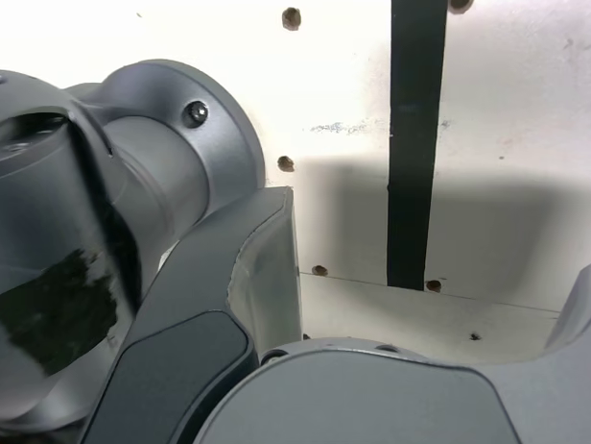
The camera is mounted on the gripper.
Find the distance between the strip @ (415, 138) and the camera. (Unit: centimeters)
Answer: 16.6 centimeters.
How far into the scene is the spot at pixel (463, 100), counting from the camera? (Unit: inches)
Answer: 6.0 inches.
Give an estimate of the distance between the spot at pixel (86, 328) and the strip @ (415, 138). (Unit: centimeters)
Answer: 15.0 centimeters.
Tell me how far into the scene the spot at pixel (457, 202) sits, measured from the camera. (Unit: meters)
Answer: 0.175 meters.
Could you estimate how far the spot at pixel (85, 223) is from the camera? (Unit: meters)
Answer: 0.122 meters.
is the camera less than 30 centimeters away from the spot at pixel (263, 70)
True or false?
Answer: True.
